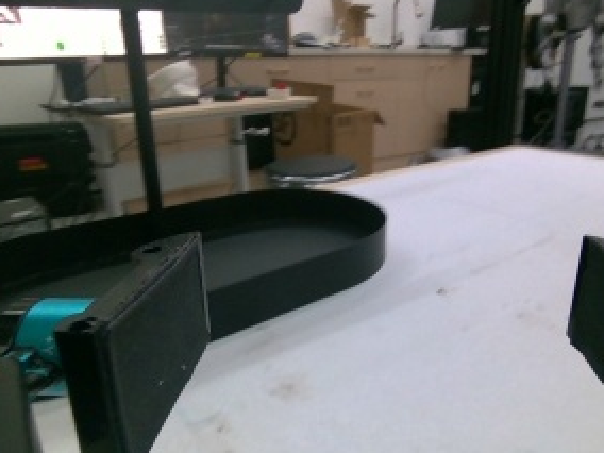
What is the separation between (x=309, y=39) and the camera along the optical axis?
299.6 cm

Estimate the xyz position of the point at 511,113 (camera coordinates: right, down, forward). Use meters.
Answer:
(0.691, -0.372, 1.471)

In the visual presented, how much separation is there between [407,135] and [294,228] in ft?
10.42

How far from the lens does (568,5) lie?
3003 mm

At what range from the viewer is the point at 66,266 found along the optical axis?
0.34 meters

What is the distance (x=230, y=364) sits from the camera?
0.768 ft

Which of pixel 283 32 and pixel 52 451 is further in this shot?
pixel 283 32

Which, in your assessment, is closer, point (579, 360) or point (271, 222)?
point (579, 360)

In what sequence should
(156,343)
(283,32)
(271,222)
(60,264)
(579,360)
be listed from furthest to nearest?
(283,32) → (271,222) → (60,264) → (579,360) → (156,343)

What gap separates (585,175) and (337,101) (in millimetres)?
2582

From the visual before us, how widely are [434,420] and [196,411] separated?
0.10m

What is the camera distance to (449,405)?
0.641 ft

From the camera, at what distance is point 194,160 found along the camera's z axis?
2.03 metres

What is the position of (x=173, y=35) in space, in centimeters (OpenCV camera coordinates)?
(-48.5, -72.9, 181.7)

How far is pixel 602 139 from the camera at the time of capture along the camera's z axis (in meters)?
3.85

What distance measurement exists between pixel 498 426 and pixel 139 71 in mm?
299

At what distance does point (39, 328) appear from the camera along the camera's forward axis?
0.08 meters

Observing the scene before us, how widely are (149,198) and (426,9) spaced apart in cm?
379.0

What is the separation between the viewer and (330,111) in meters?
2.41

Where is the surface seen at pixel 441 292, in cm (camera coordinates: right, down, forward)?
(9.0, 4.3, 29.0)

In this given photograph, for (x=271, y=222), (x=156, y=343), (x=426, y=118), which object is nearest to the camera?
(x=156, y=343)

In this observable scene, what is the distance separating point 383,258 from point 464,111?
3.34 metres

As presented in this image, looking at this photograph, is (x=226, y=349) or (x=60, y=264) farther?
(x=60, y=264)
